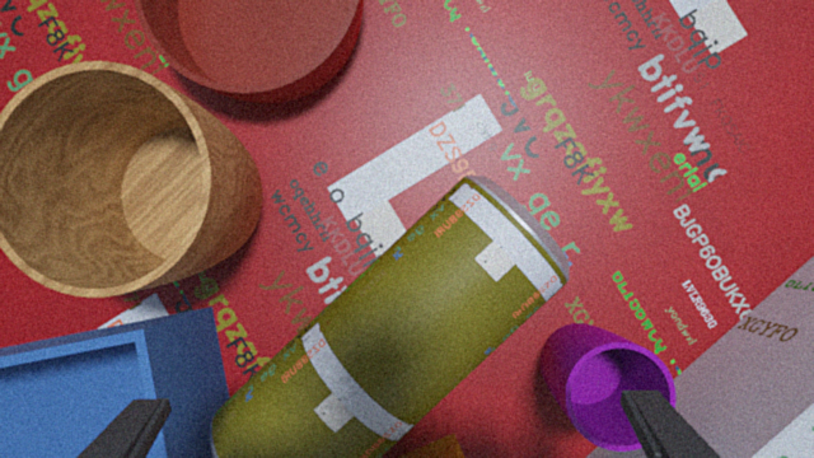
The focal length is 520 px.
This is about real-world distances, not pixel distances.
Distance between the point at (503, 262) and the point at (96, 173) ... 162 millimetres
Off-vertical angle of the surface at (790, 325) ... 0°
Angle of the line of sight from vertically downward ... 2°
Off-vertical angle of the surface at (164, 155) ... 90°
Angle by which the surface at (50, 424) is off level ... 0°
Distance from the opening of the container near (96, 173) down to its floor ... 62 millimetres
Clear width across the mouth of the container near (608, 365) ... 32 millimetres
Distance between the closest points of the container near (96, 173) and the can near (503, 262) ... 40 millimetres
